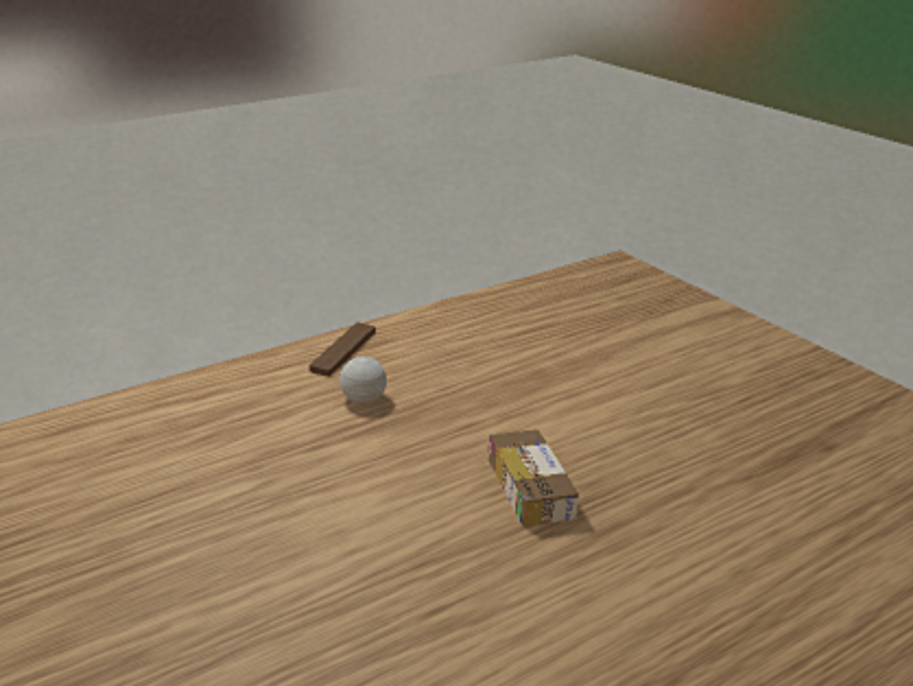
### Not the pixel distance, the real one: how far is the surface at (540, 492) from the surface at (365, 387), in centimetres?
26 cm

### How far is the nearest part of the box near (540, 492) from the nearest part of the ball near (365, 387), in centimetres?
15 cm

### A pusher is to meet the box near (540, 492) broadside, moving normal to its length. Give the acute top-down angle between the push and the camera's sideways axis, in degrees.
18°

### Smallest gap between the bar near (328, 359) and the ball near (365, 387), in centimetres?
4 cm

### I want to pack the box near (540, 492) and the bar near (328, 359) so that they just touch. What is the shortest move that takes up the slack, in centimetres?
25 cm

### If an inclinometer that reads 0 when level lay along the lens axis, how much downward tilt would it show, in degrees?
29°

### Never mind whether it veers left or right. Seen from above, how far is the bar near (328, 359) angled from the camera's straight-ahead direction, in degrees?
20°

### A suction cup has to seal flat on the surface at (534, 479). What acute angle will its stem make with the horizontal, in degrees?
90°

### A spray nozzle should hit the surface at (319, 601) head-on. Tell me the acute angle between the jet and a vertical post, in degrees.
0°

